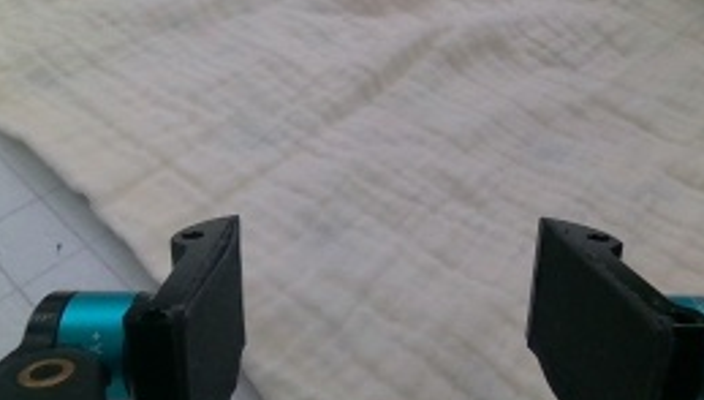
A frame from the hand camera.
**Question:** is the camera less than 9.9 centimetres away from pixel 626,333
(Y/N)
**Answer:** Y.

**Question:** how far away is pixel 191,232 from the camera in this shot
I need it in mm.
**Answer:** 95 millimetres.

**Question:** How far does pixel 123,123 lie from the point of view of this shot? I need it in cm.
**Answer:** 18.9 centimetres.

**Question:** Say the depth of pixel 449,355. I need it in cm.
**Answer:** 14.5 centimetres.

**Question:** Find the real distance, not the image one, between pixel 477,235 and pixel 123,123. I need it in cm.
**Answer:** 11.6 centimetres.

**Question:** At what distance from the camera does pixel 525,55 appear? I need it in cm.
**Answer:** 24.2 centimetres.

